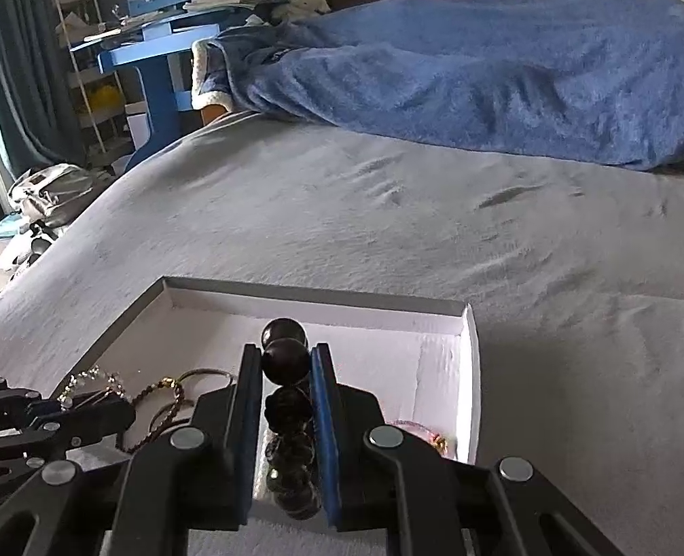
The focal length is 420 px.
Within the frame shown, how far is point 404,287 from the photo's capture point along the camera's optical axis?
41.5cm

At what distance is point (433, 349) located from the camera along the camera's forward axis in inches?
13.06

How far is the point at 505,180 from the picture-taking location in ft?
2.06

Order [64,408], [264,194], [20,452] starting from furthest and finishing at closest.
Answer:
[264,194] > [64,408] > [20,452]

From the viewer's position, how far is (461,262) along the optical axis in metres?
0.44

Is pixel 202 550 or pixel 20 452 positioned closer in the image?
pixel 20 452

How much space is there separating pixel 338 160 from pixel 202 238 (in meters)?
0.32

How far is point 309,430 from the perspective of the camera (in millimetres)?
117

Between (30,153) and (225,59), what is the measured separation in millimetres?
1261

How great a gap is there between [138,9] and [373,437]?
6.703 ft

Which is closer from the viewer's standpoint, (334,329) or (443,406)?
(443,406)

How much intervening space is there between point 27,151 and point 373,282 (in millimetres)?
1859

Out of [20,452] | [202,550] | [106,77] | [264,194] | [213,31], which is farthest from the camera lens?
[106,77]

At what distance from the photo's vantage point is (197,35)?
1210mm

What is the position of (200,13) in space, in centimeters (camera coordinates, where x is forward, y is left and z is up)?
(112.1, 43.9, 87.1)

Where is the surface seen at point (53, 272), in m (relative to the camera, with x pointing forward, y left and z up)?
(0.448, 0.370, 0.003)

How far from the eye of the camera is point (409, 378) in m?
0.31

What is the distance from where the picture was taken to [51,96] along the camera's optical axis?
1503 millimetres

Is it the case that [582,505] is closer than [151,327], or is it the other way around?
[582,505]

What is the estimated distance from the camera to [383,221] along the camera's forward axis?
52.3 cm

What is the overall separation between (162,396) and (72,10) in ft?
7.17

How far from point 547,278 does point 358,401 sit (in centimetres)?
38.2

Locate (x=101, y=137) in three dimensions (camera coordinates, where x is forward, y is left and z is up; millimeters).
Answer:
(1831, 1237, 733)
